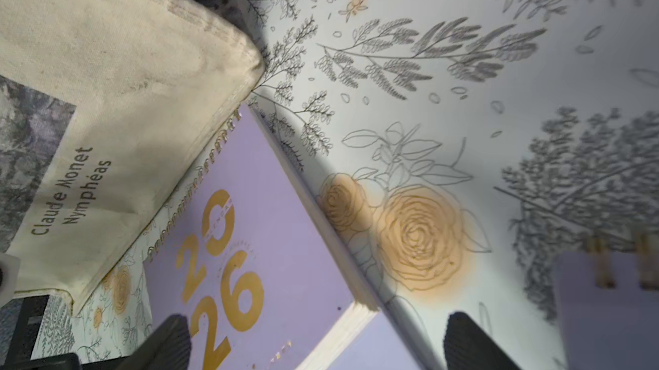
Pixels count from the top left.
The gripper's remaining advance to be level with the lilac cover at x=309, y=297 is 4 centimeters.
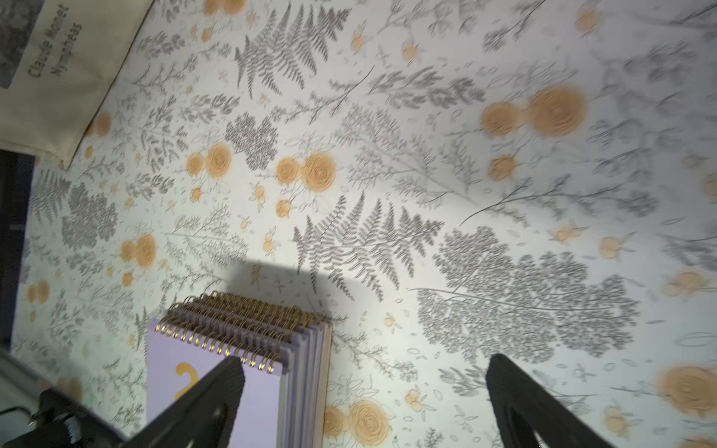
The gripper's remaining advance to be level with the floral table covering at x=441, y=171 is 16 centimeters.
